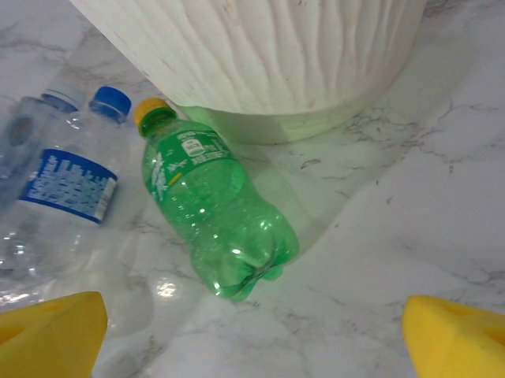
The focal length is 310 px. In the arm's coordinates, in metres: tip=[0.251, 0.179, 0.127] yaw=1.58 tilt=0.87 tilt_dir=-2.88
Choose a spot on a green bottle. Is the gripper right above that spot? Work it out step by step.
Green bottle: pixel (241, 240)
Going straight down, the gripper lands at: (306, 318)
Offset right in the picture ~ -0.027 m
Offset up in the picture ~ 0.039 m
Picture right, in the arm's axes = (cos(yaw), sin(yaw)) = (cos(1.58), sin(1.58)) = (-0.009, 1.000)
Picture up, in the arm's axes = (-sin(yaw), cos(yaw)) = (-1.000, -0.009)
Move = offset right * picture right + offset up * picture up = -0.027 * (-0.009, 1.000) + 0.039 * (-1.000, -0.009) = (-0.039, -0.027) m
Target = tip + move = (0.251, 0.179) + (-0.039, -0.027) = (0.212, 0.152) m
Length of the move = sqrt((-0.039)**2 + (-0.027)**2) = 0.047 m
Lined up (within 0.02 m)? 0.047 >= 0.02, so no
